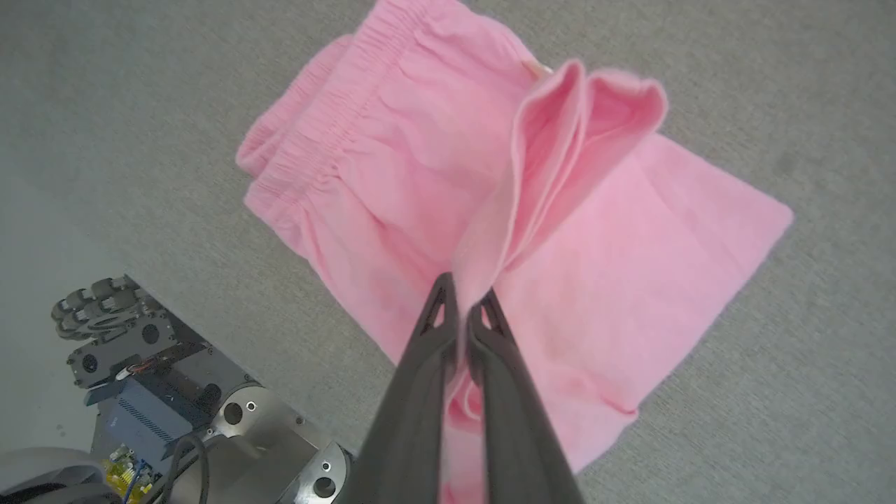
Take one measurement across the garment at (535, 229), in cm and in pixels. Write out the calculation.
Physical size ≈ 22.4 cm
Endpoints: (318, 53), (686, 352)
Size in the image = √((686 - 318)² + (352 - 53)²) = 474 px
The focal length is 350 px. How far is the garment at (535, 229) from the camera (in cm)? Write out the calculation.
Depth = focal length × physical size / size in the image = 350 × 22.4 / 474 = 16.5 cm
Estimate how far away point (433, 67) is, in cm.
15.6
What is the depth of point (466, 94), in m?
0.155
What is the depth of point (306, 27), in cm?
17.6
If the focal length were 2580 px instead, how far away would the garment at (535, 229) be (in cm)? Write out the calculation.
Depth = focal length × physical size / size in the image = 2580 × 22.4 / 474 = 121.9 cm
